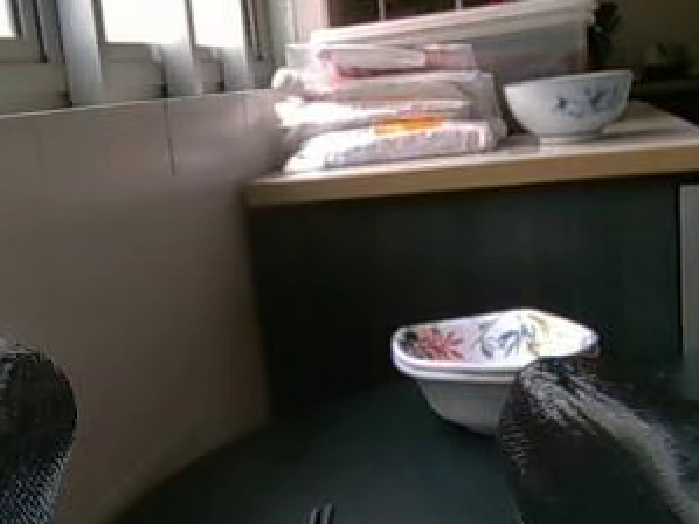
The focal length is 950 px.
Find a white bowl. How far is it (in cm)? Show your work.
Position in the image: (566, 111)
Edges: (513, 115), (624, 102)
Size in the image = √((624 - 513)² + (115 - 102)²) = 112 px
Actual size ≈ 9.8 cm
Distance = focal length × actual size / size in the image = 950 × 9.8 / 112 = 83.1 cm
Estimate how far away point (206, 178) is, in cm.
79.8
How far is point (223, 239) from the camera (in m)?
0.82
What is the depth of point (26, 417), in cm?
8.7
